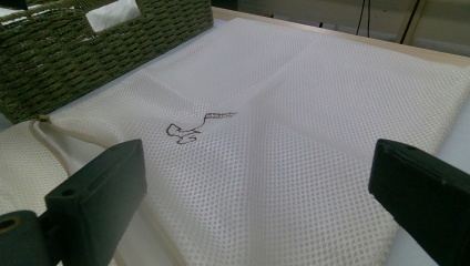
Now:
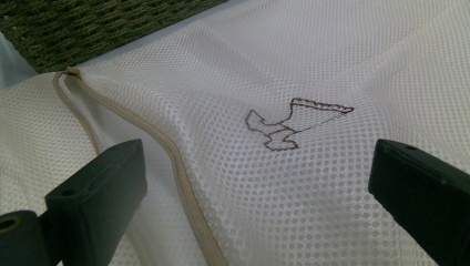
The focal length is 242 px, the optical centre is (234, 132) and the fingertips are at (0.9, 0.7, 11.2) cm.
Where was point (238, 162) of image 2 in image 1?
[160, 155]
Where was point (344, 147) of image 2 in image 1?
[226, 137]
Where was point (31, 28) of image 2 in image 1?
[9, 91]
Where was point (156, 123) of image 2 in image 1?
[106, 139]
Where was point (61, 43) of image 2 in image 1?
[33, 100]
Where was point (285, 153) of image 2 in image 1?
[187, 144]
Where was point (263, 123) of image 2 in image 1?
[179, 131]
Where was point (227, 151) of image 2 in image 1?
[153, 149]
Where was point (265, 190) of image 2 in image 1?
[176, 167]
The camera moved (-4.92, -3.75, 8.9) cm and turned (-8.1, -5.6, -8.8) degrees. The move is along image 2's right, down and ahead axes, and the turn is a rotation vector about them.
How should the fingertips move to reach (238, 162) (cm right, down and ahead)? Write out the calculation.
In image 1: (160, 155)
Lens distortion: small
With the camera's turn undone = (160, 155) rotated by (8.1, 5.6, 8.8) degrees = (185, 111)
Disparity in x = 185 − 238 = -53 px
Pixels from centre = 185 − 234 = -49 px
Depth = (focal length × move right − pixels from centre × move ahead) / disparity = (242 × (-4.92) − (-49) × 8.9) / (-53) = (-1190.64 − (-436.1)) / (-53) = -754.54 / (-53) = 14.2 cm
Right of the camera = (x − centre x) × depth / focal length = (238 − 234) × 14.2 / 242 = 0.2 cm
Down from the camera = (y − centre y) × depth / focal length = (162 − 132) × 14.2 / 242 = 1.8 cm
Offset = (right, down, depth) − fingertips = (0.2, 1.8, 14.2) − (0.9, 0.7, 11.2) = (-0.7, 1.1, 3.0) cm
Between the fingers? no
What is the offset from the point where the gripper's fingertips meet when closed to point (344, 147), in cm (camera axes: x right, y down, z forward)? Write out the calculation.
In image 1: (226, 137)
Lens distortion: small
With the camera's turn undone = (226, 137) rotated by (8.1, 5.6, 8.8) degrees = (252, 103)
Disparity in x = 252 − 344 = -92 px
Pixels from centre = 252 − 234 = 18 px
Depth = (focal length × move right − pixels from centre × move ahead) / disparity = (242 × (-4.92) − 18 × 8.9) / (-92) = (-1190.64 − 160.2) / (-92) = -1350.84 / (-92) = 14.7 cm
Right of the camera = (x − centre x) × depth / focal length = (344 − 234) × 14.7 / 242 = 6.7 cm
Down from the camera = (y − centre y) × depth / focal length = (147 − 132) × 14.7 / 242 = 0.9 cm
Offset = (right, down, depth) − fingertips = (6.7, 0.9, 14.7) − (0.9, 0.7, 11.2) = (5.8, 0.2, 3.5) cm
Between the fingers? no
